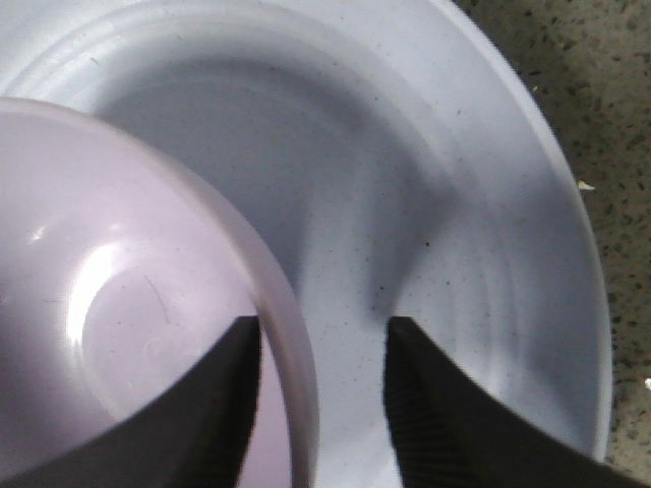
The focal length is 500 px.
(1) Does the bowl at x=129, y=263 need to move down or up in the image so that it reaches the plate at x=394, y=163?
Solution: up
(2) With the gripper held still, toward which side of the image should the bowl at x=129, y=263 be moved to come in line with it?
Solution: right
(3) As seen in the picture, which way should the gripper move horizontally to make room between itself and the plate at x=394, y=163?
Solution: left
